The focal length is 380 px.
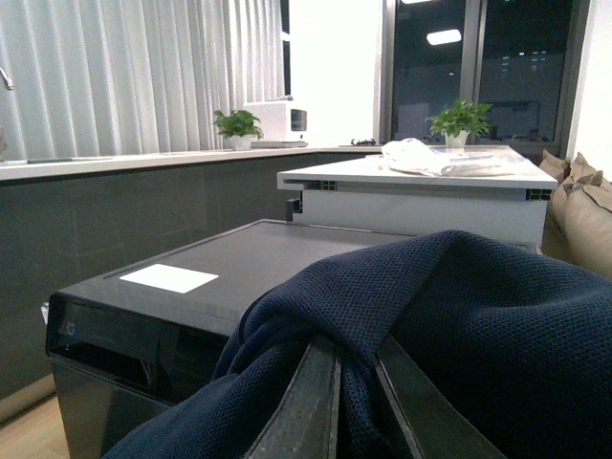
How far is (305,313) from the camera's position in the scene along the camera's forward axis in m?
0.085

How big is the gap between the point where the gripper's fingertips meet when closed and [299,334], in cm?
1.5

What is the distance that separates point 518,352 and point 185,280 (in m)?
0.491

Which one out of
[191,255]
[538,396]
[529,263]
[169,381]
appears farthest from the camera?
[191,255]

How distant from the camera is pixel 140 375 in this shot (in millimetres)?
435

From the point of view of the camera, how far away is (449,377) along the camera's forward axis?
9.0 cm

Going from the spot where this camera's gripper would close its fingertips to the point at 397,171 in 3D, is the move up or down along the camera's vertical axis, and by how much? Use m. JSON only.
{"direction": "up", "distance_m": 0.163}

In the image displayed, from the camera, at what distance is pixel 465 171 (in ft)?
2.507

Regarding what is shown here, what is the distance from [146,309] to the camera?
16.91 inches

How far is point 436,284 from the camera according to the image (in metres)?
0.098

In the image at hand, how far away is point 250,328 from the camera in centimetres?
10.2

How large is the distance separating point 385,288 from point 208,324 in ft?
1.097

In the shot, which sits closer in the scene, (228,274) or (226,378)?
(226,378)

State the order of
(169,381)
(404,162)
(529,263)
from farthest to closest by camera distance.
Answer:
(404,162) → (169,381) → (529,263)

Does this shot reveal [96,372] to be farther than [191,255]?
No

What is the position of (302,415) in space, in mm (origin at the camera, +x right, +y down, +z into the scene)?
(-1, 31, 64)

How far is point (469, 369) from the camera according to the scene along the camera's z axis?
0.281 ft

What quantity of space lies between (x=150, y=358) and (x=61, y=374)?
0.570ft

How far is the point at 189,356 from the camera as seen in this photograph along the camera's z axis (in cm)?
39.3

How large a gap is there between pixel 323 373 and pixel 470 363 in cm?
3.6

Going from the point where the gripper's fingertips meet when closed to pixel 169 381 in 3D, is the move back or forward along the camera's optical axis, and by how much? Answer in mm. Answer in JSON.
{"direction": "forward", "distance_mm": 312}

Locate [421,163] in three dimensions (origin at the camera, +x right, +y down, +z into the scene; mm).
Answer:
(248, -152, 823)

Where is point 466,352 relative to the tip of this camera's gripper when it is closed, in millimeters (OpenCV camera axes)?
(29, 5, -14)

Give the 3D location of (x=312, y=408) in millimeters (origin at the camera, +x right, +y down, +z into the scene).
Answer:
(1, 30, 65)

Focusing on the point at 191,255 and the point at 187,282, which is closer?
the point at 187,282

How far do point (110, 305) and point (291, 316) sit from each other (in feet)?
1.380

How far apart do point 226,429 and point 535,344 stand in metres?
0.070
